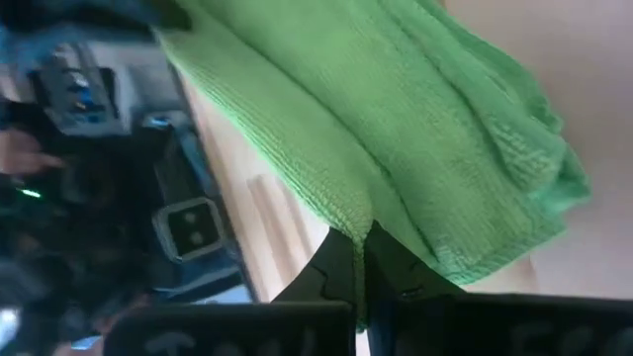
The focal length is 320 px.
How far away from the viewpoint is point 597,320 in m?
0.035

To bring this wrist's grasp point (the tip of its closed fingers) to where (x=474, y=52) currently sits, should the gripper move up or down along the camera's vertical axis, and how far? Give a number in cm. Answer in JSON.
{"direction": "up", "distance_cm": 5.7}

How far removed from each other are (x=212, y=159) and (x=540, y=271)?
237 mm

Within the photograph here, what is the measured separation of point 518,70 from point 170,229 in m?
0.262

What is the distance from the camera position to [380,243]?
0.086m

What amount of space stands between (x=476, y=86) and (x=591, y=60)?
0.027 m

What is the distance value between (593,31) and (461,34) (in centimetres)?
3.2

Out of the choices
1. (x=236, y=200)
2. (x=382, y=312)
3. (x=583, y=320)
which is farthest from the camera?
(x=236, y=200)

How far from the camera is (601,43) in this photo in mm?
78

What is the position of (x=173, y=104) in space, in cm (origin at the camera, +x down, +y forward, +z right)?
(-7.0, 29.7, -13.3)

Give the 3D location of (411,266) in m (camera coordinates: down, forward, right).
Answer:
(0.020, 0.072, 0.021)

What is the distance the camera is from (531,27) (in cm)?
8.7

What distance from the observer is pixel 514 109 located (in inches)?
3.55

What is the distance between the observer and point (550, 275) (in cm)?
10.1

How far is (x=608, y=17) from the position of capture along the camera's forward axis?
7.6 cm

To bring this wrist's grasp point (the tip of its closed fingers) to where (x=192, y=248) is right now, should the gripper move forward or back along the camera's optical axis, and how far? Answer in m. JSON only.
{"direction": "forward", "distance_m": 0.161}

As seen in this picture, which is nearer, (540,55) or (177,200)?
(540,55)

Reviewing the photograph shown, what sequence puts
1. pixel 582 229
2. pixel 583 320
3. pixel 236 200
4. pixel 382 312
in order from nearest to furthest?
pixel 583 320
pixel 382 312
pixel 582 229
pixel 236 200

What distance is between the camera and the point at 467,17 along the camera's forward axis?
99mm

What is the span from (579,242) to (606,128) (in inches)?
1.33

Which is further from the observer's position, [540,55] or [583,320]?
[540,55]

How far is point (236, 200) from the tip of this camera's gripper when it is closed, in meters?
0.165

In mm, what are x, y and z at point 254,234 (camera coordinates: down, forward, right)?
(43, 248, -48)

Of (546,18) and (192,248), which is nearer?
(546,18)

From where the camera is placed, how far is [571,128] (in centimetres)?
8.7

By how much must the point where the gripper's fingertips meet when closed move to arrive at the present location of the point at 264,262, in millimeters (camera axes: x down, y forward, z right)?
(46, 139, -51)
